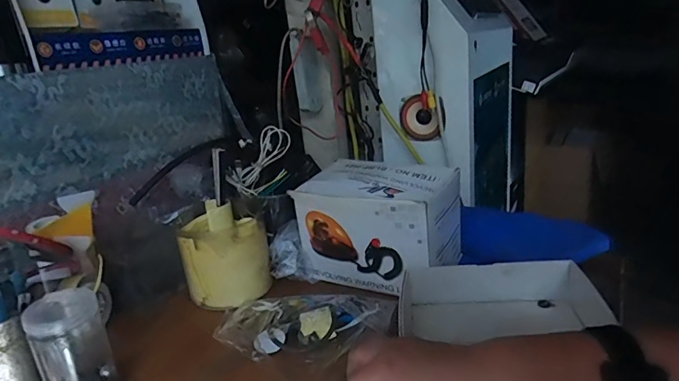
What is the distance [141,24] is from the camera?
0.761 metres

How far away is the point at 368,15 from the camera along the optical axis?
2.525 ft

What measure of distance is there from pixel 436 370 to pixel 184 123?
66.9cm

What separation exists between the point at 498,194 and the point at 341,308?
0.609 m

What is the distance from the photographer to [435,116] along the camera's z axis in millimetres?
713

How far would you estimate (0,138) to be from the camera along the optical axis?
1.912 feet

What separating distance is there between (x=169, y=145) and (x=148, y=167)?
6.0 cm

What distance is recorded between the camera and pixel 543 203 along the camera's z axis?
1.606 meters

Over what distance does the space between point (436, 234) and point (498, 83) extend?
0.460 metres

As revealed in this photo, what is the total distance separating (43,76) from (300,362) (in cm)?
52.7

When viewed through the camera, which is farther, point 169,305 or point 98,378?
point 169,305

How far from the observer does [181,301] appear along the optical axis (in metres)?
0.640

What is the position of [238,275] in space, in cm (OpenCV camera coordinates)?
(-13.8, 11.7, 61.2)

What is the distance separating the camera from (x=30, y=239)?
47.7cm

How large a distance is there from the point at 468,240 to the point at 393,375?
14.65 inches

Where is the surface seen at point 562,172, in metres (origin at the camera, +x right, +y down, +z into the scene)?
(0.758, -0.061, 1.516)

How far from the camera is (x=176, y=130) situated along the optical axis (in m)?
0.817

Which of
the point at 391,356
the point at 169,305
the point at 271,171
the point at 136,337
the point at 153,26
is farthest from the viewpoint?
the point at 153,26

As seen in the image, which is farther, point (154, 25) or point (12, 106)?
point (154, 25)

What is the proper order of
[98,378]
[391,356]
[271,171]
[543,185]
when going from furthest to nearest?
[543,185] → [271,171] → [98,378] → [391,356]

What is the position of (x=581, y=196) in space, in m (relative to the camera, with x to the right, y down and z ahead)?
(0.836, 0.022, 1.541)

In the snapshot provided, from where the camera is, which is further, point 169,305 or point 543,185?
point 543,185

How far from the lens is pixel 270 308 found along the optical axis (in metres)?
0.577
